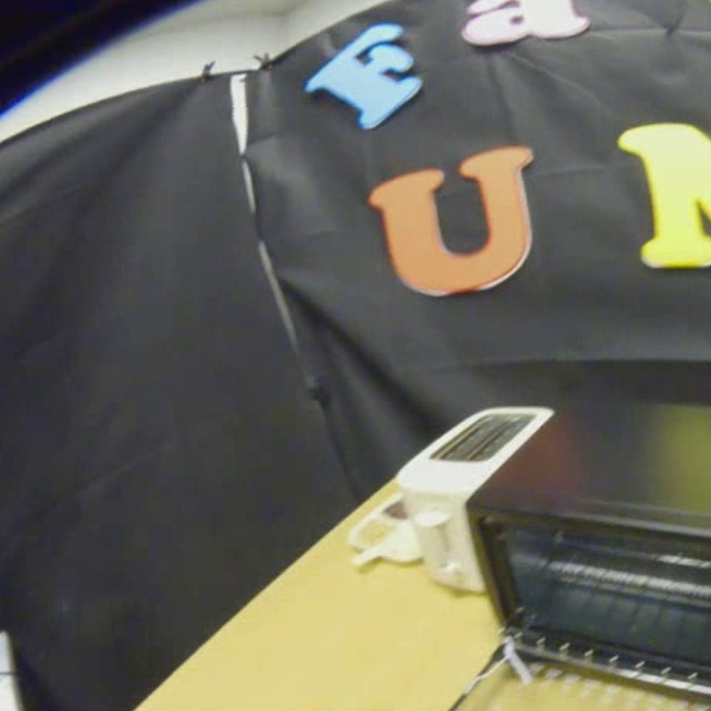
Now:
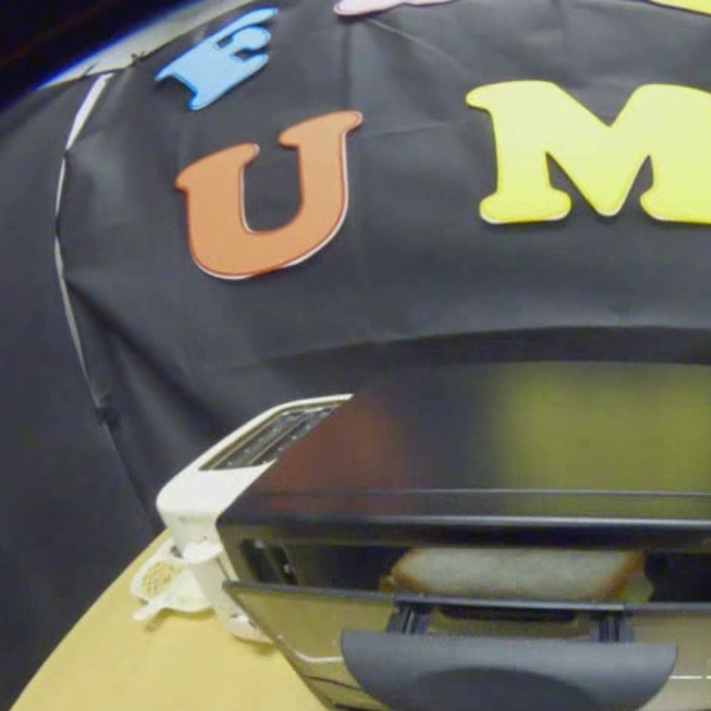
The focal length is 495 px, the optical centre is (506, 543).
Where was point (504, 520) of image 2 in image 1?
[638, 524]
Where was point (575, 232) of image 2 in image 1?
out of view
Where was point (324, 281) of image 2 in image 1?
[512, 303]
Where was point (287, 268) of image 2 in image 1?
[481, 290]
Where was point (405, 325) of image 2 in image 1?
[587, 348]
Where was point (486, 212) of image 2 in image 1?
[648, 256]
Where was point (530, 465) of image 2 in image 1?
[675, 490]
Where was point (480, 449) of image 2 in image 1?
[641, 472]
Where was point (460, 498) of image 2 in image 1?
[617, 509]
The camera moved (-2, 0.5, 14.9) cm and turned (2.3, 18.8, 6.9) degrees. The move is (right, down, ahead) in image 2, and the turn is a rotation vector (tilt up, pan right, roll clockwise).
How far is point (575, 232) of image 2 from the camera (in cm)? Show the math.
Match in image 1: out of view, so can't triangulate
Estimated depth ≈ 49.0 cm
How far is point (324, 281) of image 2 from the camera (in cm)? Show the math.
Match in image 1: (512, 303)
Lens distortion: too large to triangulate
Estimated depth ≈ 54.8 cm
